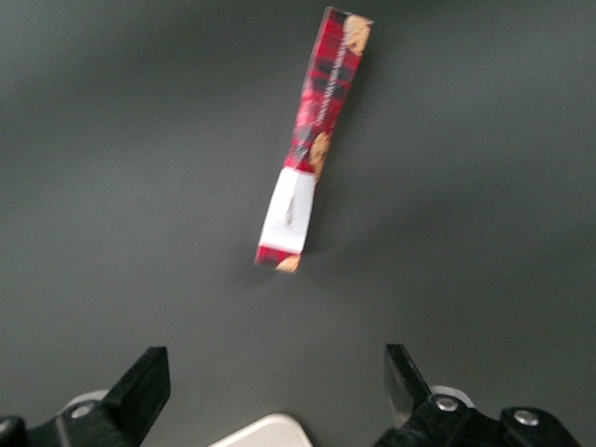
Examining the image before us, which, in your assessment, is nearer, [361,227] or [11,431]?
[11,431]

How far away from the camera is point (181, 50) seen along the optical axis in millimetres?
420

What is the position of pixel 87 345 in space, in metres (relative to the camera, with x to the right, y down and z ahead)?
(-0.261, 0.151, 0.457)

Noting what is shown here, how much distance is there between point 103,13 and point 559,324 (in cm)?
66.2

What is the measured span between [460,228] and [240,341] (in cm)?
30.7

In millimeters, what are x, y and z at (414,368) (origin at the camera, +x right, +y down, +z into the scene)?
(39, 49, 124)

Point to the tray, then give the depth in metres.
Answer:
(260,435), 0.469 metres

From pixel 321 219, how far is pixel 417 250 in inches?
4.94

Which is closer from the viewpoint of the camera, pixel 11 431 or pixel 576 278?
pixel 11 431

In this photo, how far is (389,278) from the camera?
0.46m

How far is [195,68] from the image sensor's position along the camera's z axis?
42.2cm

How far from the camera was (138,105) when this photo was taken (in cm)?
42.6

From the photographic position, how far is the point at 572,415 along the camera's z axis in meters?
0.48

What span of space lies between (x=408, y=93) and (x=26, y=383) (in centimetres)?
58.3

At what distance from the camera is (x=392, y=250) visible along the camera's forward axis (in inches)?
17.87

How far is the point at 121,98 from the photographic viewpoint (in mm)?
425

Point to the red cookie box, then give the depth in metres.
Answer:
(316, 140), 0.387 metres

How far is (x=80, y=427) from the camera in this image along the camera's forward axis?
0.10 metres
